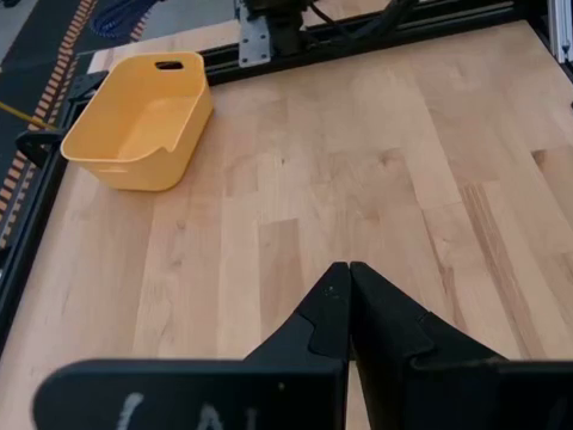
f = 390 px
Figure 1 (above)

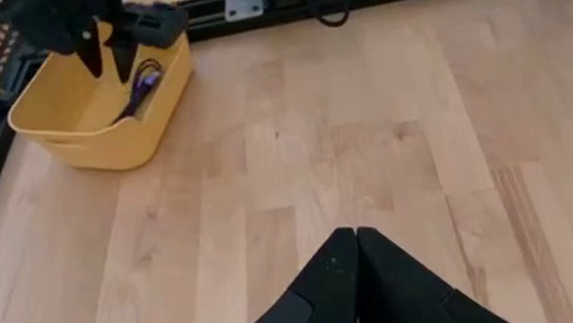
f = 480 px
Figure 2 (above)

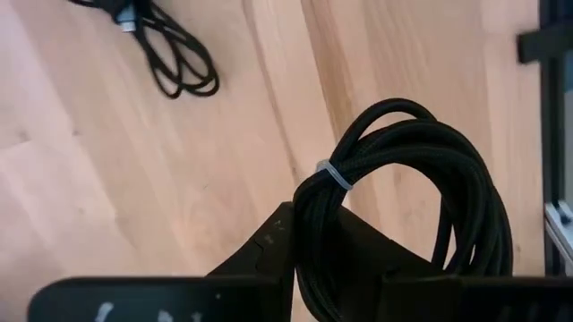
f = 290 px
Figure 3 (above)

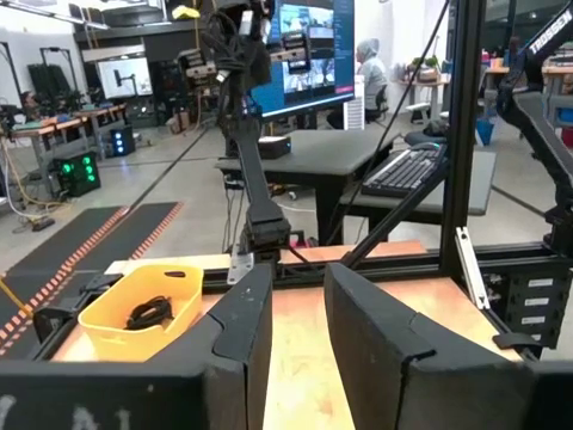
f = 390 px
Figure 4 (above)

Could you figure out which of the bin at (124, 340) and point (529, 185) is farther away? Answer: Point (529, 185) sits farther back.
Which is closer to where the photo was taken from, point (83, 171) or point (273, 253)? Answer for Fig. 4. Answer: Point (273, 253) is in front.
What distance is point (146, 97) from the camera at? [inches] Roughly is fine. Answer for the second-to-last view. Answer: 10 in from the camera.
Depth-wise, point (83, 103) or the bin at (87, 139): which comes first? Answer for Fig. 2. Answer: The bin at (87, 139) is in front.
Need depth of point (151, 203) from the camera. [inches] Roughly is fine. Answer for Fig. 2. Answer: 19 in, roughly.
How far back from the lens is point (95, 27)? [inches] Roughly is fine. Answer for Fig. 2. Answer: Maybe 20 in.
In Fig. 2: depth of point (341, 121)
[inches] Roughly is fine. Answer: 20 in from the camera.
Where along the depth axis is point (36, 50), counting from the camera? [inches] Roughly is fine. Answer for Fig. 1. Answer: Roughly 102 in from the viewpoint.
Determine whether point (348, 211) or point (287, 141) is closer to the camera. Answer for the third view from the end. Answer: It looks like point (348, 211) is nearer.
